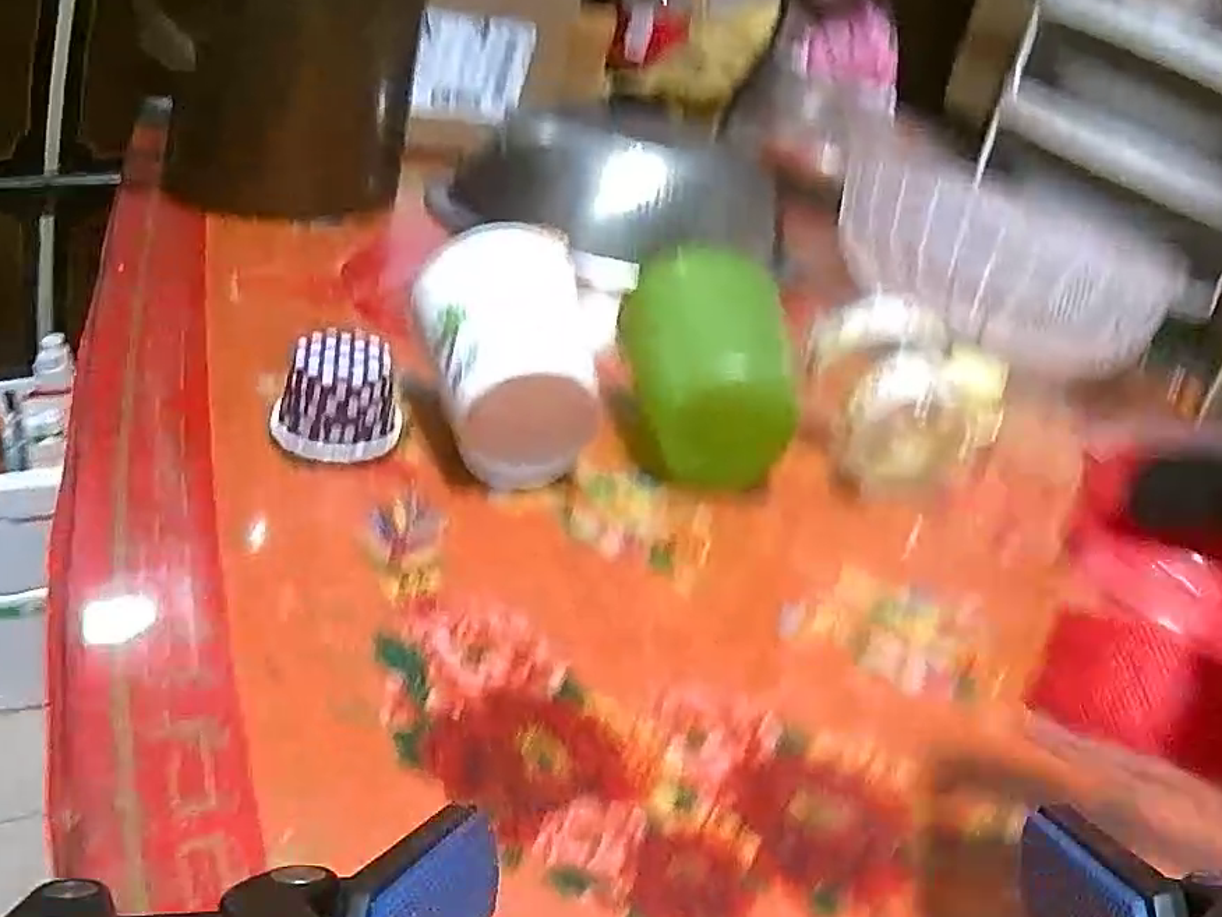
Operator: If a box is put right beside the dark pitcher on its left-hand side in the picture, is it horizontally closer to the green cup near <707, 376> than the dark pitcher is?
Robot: no
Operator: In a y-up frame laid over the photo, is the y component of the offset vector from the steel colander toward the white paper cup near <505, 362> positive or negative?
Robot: negative
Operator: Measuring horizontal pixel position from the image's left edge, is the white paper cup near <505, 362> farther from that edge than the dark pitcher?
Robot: yes
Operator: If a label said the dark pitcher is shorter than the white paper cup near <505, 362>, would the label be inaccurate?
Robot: yes
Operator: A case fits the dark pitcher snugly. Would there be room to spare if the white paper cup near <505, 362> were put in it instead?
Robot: yes
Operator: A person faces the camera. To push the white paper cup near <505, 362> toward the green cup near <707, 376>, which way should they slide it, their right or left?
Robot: left
